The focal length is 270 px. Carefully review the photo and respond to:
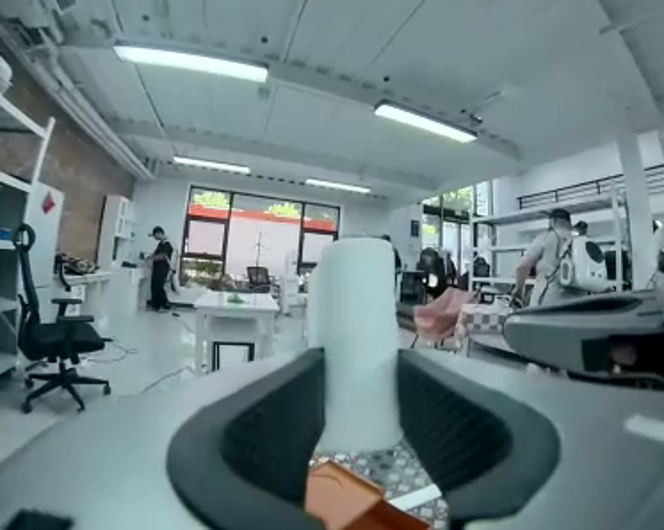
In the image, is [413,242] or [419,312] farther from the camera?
[413,242]

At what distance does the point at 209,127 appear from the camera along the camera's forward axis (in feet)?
10.804

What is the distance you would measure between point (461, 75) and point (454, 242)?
3964mm

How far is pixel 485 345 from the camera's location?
3314 mm

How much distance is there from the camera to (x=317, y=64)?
198.0 cm

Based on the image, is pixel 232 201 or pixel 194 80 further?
pixel 232 201

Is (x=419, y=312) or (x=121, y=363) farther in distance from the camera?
(x=419, y=312)

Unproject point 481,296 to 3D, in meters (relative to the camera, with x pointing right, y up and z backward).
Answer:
(1.924, -0.455, -3.211)

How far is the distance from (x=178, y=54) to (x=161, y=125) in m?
2.201

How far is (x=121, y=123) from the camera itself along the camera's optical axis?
3029mm

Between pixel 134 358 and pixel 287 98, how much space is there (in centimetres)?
317.1

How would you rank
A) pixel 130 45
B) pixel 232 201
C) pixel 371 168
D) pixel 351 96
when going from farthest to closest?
pixel 232 201 > pixel 371 168 > pixel 351 96 > pixel 130 45

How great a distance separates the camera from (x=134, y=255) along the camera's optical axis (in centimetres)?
455.7

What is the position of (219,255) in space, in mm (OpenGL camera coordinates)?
(-2158, 148, -5023)

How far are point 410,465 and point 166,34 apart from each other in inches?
120.23

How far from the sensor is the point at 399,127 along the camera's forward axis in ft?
9.624

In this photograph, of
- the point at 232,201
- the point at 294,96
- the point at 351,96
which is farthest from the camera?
the point at 232,201

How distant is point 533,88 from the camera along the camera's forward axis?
1.793 meters

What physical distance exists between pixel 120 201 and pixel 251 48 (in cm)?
344.9

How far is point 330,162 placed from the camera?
4071 mm

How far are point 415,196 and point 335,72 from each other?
335.1 cm

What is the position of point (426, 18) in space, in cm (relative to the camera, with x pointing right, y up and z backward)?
(65.2, 172.7, -133.5)

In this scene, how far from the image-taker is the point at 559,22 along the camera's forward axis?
1018mm
